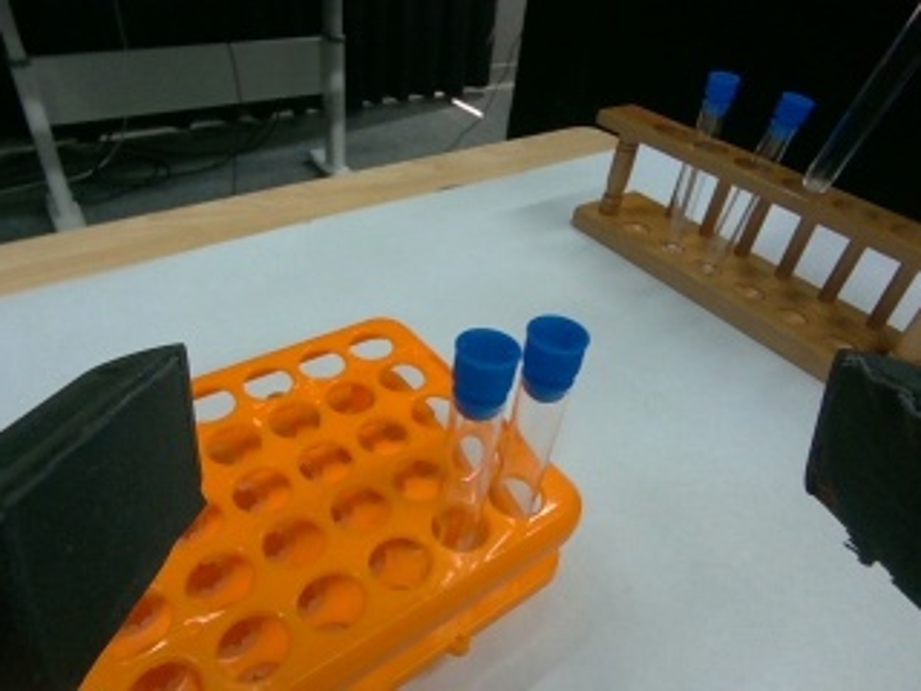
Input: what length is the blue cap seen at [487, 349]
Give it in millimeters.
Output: 22
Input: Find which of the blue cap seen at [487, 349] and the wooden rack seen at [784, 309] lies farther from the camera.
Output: wooden rack
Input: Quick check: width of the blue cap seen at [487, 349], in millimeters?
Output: 15
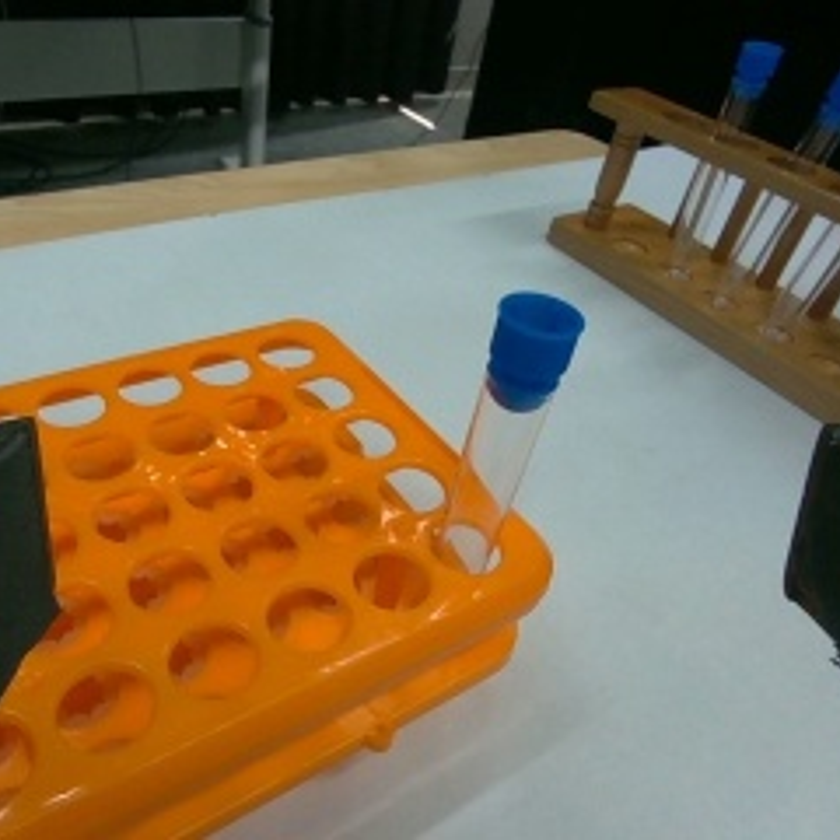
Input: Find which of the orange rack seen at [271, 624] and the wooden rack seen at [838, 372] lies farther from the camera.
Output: wooden rack
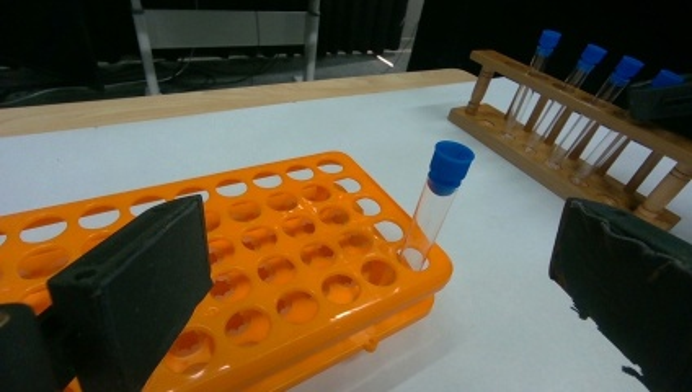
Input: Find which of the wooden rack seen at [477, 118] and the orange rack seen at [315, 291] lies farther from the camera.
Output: wooden rack
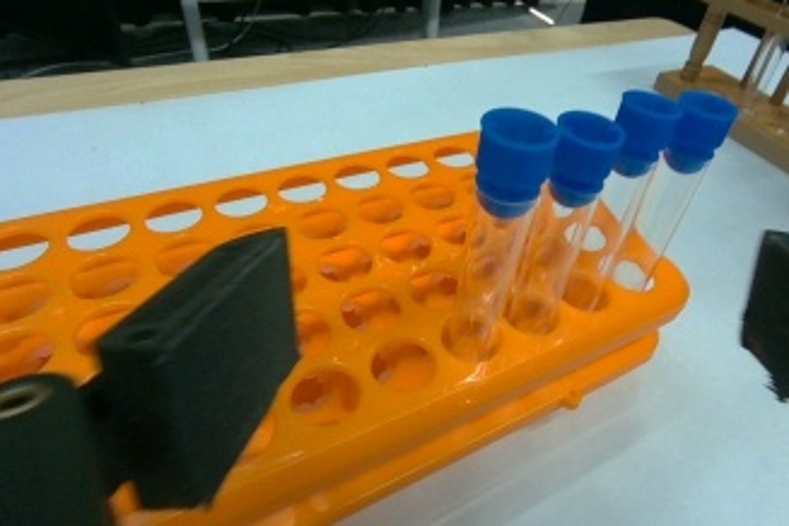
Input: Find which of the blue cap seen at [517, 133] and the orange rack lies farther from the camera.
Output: orange rack
